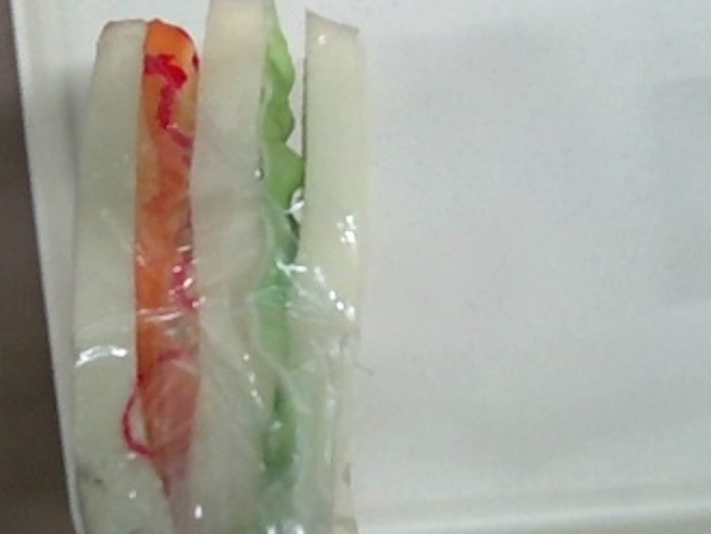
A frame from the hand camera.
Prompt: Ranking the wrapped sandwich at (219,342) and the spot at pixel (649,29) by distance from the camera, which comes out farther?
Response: The spot at pixel (649,29) lies farther out.

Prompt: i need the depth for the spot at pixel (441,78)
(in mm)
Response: Depth: 258 mm.

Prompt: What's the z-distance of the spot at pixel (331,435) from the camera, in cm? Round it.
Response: That's 13 cm.

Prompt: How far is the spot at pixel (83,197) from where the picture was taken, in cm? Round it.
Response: About 13 cm.

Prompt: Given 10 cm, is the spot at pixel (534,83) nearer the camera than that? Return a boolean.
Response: False

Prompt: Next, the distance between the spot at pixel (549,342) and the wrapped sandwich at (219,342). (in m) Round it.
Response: Somewhere around 0.19 m.

